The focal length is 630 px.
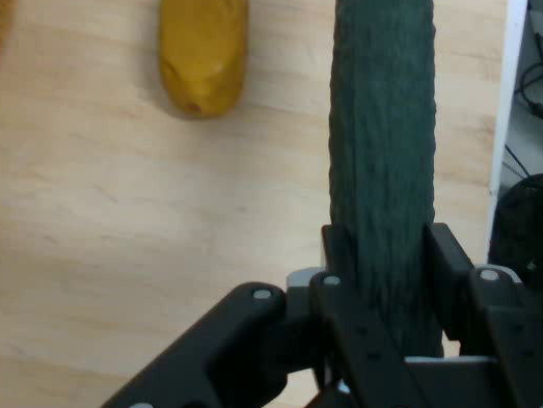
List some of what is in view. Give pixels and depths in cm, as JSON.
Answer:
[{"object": "smooth yellowish potato", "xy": [202, 37], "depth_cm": 33.8}]

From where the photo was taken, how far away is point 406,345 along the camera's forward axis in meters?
0.180

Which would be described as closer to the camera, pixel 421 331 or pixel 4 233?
pixel 421 331

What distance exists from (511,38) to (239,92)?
0.197 metres

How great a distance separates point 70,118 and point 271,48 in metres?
0.130

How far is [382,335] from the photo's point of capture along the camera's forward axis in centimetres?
11.9

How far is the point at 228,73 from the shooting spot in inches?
13.54

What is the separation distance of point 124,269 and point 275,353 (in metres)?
0.224

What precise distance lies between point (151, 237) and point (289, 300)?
216 millimetres

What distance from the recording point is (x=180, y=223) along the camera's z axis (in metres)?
0.362

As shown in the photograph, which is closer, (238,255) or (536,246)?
(238,255)

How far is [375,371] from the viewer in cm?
10.7

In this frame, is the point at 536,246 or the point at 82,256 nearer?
the point at 82,256

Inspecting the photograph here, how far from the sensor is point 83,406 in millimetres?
332

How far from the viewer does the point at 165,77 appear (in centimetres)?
34.2

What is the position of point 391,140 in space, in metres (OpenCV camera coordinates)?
(0.036, -0.019, 0.188)

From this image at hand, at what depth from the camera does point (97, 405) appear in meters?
0.333

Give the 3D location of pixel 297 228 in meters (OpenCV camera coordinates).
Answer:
(0.015, 0.015, 0.368)
